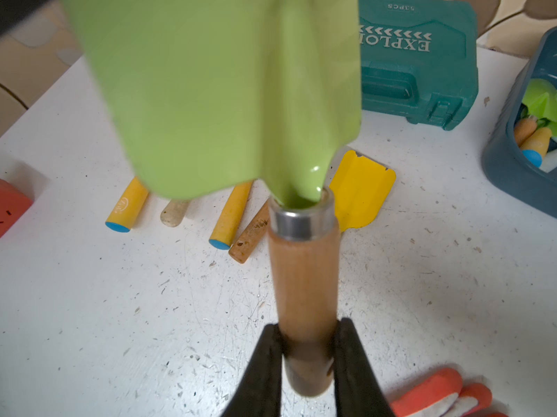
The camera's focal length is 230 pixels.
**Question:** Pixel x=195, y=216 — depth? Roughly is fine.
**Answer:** Close to 323 mm.

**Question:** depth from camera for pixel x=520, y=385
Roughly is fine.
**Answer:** The camera is 213 mm from pixel x=520, y=385.

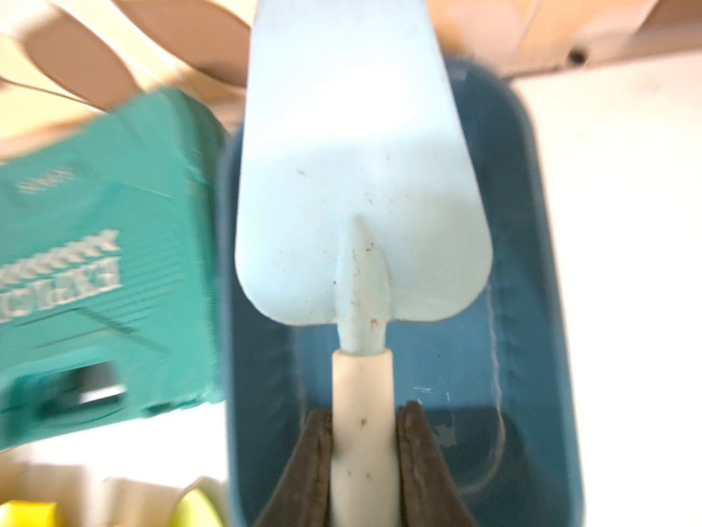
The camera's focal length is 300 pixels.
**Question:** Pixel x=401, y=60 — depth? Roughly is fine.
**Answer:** Close to 107 mm.

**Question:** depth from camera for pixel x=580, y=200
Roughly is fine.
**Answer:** The camera is 189 mm from pixel x=580, y=200.

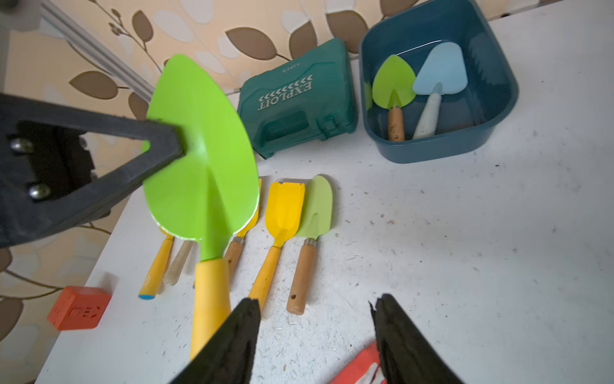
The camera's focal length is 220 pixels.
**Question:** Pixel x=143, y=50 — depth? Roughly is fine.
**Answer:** Close to 567 mm.

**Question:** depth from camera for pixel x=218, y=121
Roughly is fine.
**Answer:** The camera is 127 mm from pixel x=218, y=121.

